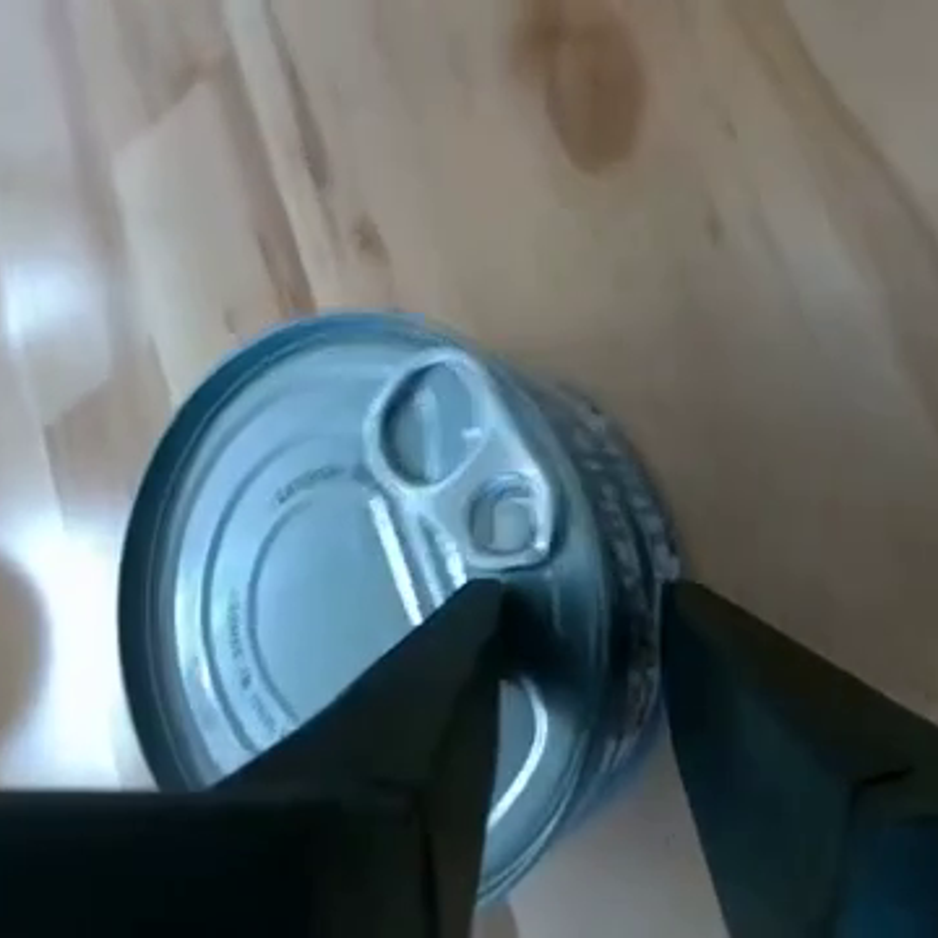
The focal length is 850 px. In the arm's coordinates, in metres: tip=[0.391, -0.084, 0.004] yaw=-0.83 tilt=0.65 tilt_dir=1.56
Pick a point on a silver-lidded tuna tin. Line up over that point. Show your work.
Silver-lidded tuna tin: at (379, 587)
Going straight down, the gripper lands at: (591, 625)
Offset right in the picture ≈ -0.026 m
Offset up in the picture ≈ 0.005 m
Picture right, in the arm's axes = (cos(yaw), sin(yaw)) = (cos(-0.83), sin(-0.83)) = (0.675, -0.738)
Picture up, in the arm's axes = (-sin(yaw), cos(yaw)) = (0.738, 0.675)
Move = offset right × picture right + offset up × picture up = -0.026 × (0.675, -0.738) + 0.005 × (0.738, 0.675) = (-0.014, 0.023) m
Target = tip + move = (0.391, -0.084) + (-0.014, 0.023) = (0.377, -0.061) m
Distance to move = √((-0.014)² + 0.023²) = 0.027 m
Already lined up (within 0.02 m)? 0.027 ≥ 0.02, so no
